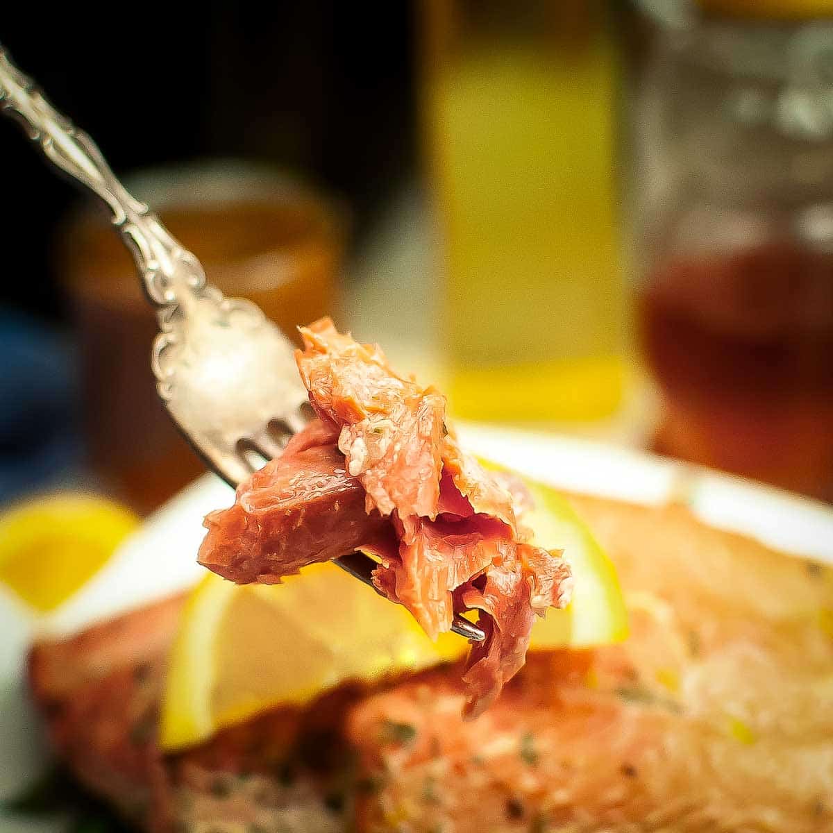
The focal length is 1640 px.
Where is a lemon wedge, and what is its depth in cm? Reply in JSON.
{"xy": [347, 633], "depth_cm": 24.1}
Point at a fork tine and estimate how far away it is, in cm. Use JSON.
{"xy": [365, 575], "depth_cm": 20.9}
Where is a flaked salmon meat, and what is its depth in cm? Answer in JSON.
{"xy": [392, 511], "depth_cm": 19.6}
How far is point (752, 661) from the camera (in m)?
0.241
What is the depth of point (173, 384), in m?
0.224
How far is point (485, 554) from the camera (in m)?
0.197
